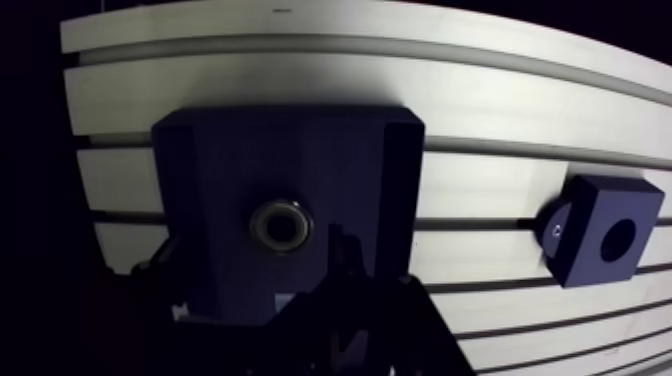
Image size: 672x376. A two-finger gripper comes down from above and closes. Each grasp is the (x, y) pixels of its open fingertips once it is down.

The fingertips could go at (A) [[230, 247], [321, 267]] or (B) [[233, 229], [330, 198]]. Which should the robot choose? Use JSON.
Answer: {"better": "B", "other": "slips"}

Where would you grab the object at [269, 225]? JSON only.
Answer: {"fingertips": [[234, 210], [331, 229]]}

